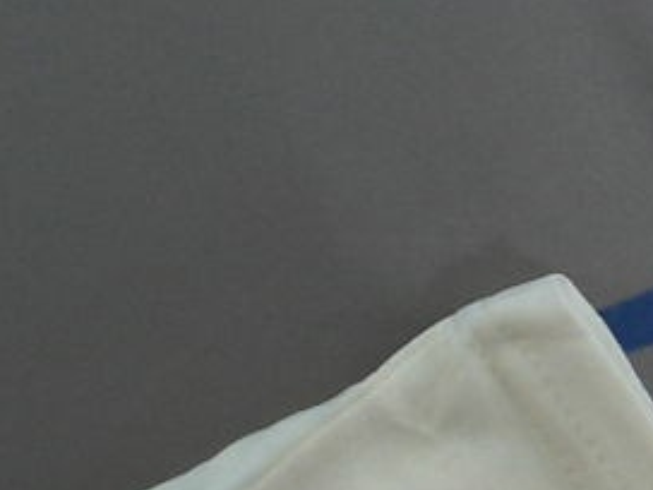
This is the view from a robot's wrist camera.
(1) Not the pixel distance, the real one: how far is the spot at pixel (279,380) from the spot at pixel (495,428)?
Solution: 43mm
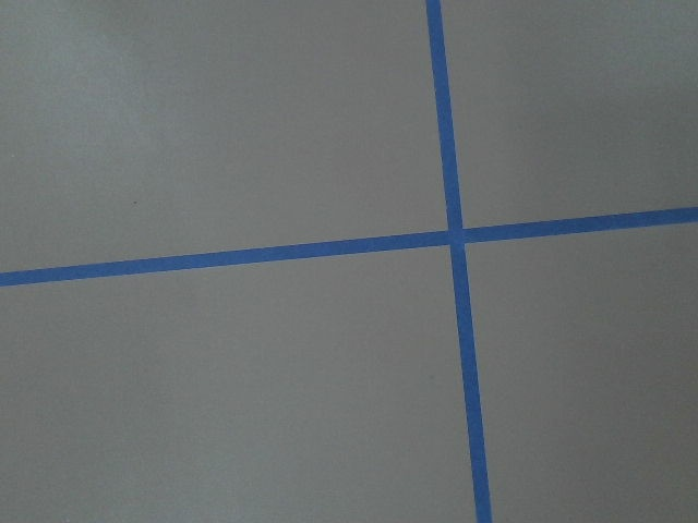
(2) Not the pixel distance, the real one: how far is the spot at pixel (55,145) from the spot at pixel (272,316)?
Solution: 208mm
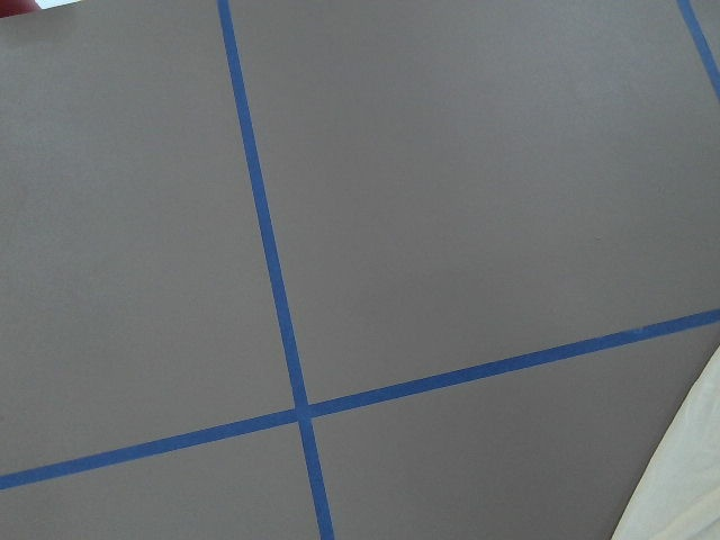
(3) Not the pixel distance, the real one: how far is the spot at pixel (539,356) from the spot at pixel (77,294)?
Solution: 366mm
